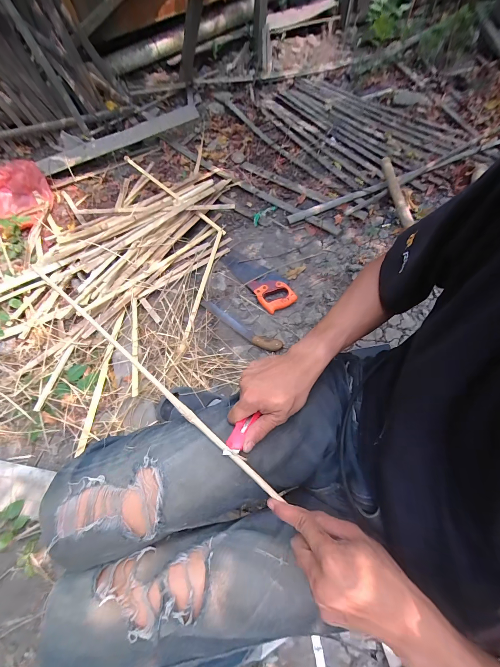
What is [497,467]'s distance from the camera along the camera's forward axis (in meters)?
0.232

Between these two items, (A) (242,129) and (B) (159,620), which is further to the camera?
(A) (242,129)

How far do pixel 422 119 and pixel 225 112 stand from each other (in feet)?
3.203

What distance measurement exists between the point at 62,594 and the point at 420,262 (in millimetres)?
537

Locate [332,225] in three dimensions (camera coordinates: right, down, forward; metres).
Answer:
(0.314, -0.413, 1.043)

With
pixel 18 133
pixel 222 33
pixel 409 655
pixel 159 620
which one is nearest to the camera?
pixel 409 655

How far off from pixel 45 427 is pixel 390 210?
1.393 m

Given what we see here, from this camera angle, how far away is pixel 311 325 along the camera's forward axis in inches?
34.82

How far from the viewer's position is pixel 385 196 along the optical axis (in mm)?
1069

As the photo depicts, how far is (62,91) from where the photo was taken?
1.151 m

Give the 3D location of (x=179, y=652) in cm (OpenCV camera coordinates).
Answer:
(-7.1, 32.3, 27.8)

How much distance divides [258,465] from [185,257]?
85.1cm

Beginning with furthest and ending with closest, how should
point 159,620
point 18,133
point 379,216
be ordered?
point 18,133 → point 379,216 → point 159,620

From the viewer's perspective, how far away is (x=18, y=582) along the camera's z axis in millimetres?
637

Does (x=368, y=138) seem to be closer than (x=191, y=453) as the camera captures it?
No

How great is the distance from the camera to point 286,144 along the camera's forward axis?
1.272 m

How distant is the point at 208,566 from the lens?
1.017ft

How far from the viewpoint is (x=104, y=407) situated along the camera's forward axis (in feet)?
2.696

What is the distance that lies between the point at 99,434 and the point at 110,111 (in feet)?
4.692

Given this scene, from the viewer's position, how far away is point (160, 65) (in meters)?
1.439

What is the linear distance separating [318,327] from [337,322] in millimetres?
28

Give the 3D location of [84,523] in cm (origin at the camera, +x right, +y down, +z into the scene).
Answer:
(-17.0, 19.6, 28.2)

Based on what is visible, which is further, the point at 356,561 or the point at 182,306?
the point at 182,306
